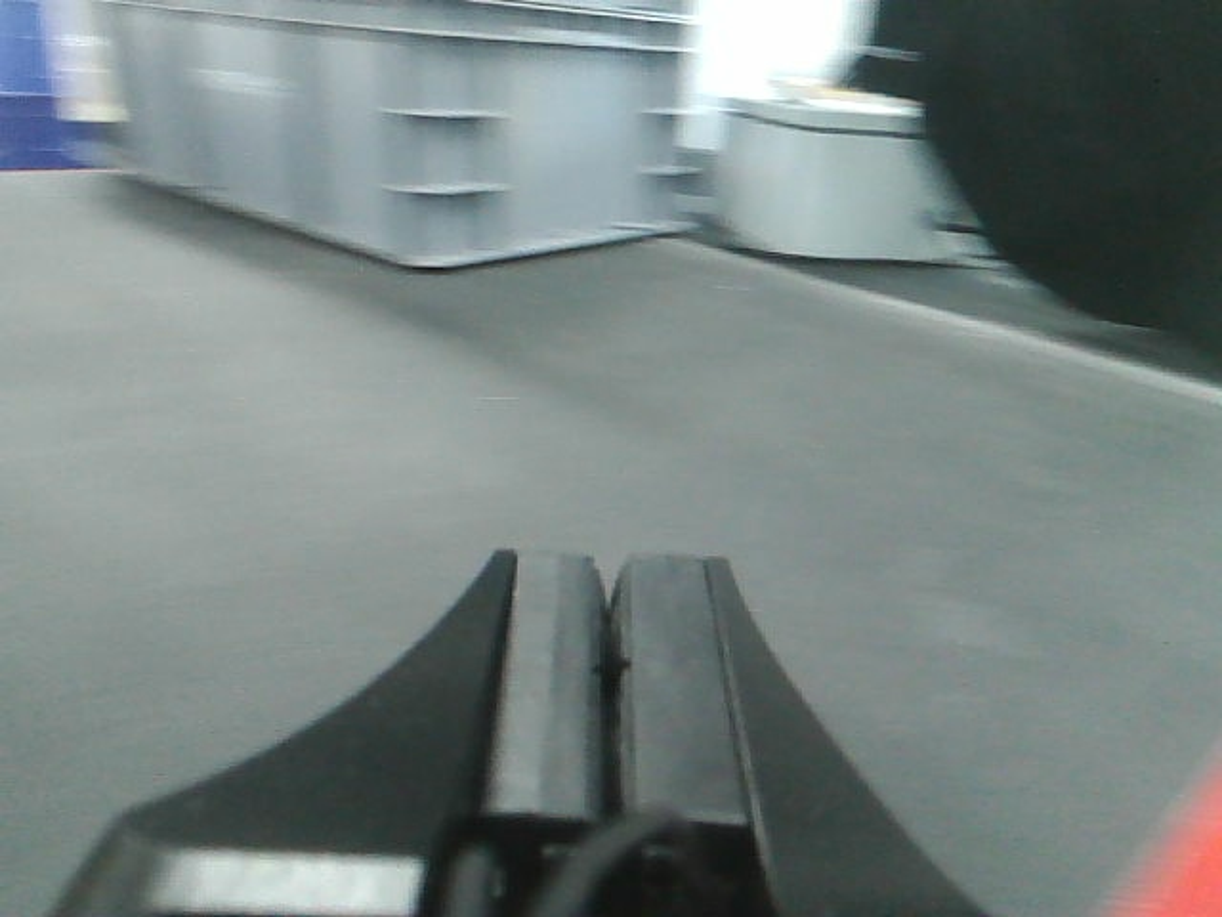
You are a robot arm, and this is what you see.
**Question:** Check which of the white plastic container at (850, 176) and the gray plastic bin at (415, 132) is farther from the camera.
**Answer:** The white plastic container.

